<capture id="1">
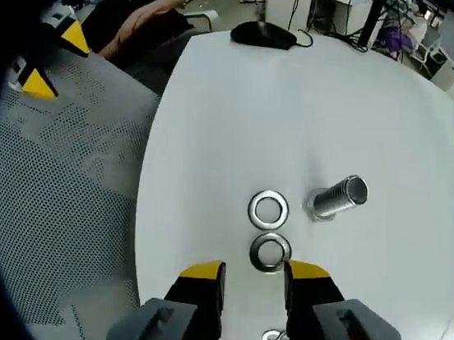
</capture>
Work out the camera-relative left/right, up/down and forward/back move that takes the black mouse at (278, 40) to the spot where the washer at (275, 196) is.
Left by 2.3 centimeters, then down by 24.8 centimeters, then back by 4.6 centimeters

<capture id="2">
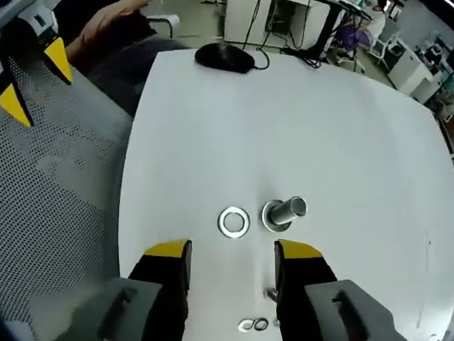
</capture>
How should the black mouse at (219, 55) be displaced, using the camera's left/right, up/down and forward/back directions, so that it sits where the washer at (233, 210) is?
Right by 2.1 centimeters, then down by 25.2 centimeters, then back by 8.7 centimeters

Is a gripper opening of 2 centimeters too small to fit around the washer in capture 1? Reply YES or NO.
YES

